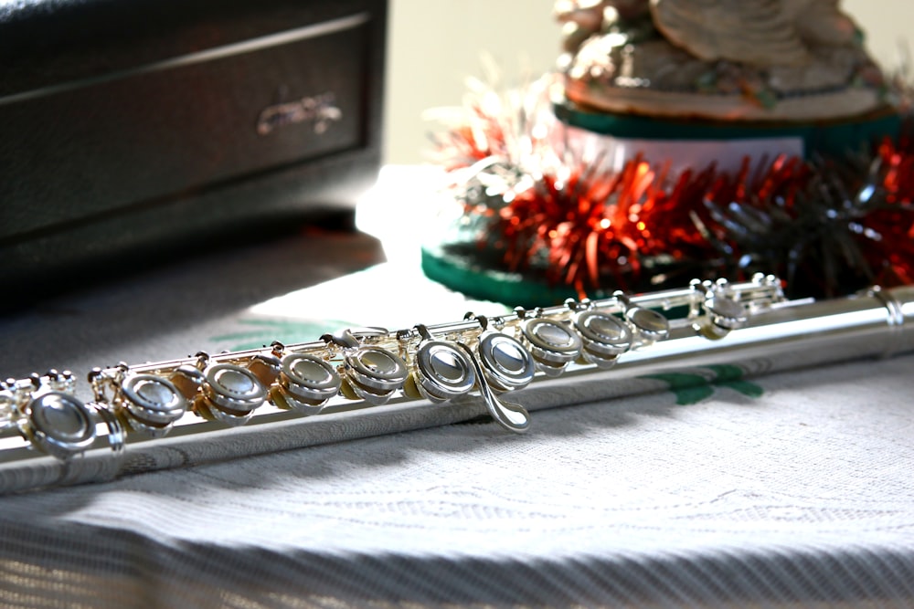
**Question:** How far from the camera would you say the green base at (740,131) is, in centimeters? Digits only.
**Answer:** 60.5

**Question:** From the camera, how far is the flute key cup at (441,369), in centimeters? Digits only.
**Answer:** 48.0

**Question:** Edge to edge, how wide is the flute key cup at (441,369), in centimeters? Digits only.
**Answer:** 1.7

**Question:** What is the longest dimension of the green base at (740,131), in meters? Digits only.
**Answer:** 0.119

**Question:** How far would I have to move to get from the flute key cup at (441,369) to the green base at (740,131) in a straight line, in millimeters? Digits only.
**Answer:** 180

